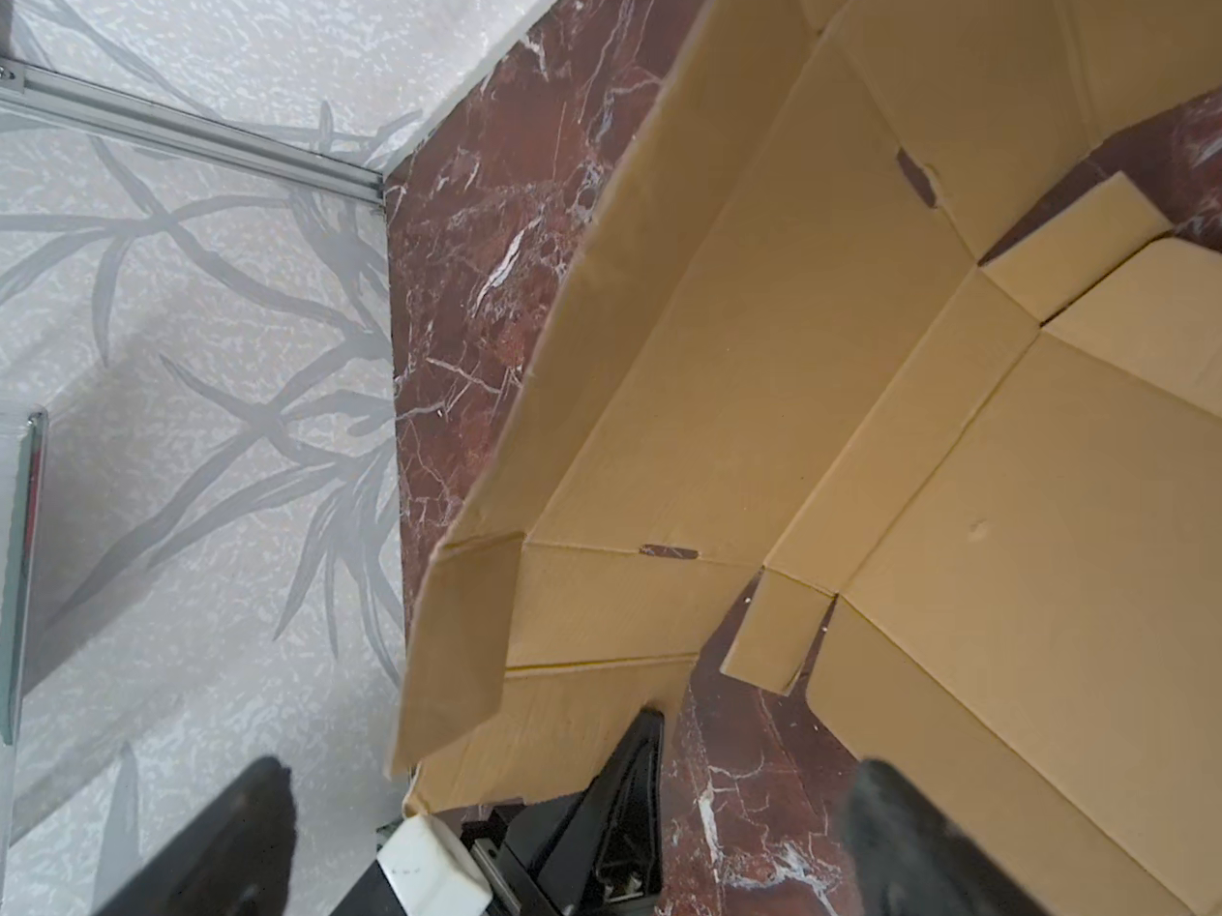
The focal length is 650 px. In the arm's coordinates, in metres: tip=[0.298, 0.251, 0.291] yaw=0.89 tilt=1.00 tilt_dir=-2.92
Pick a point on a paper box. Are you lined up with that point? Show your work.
Paper box: pixel (1114, 534)
Where the gripper would land, going straight down: (1085, 591)
Gap right in the image ≈ 0.009 m
Gap up in the image ≈ 0.022 m
Image right, in the arm's axes = (cos(yaw), sin(yaw)) = (cos(0.89), sin(0.89)) = (0.629, 0.777)
Image up, in the arm's axes = (-sin(yaw), cos(yaw)) = (-0.777, 0.629)
Move = gap right · image right + gap up · image up = 0.009 · (0.629, 0.777) + 0.022 · (-0.777, 0.629) = (-0.011, 0.021) m
Goal = tip + move = (0.298, 0.251) + (-0.011, 0.021) = (0.287, 0.272) m
Distance to move = √((-0.011)² + 0.021²) = 0.024 m
Lined up (within 0.02 m)? 0.024 ≥ 0.02, so no
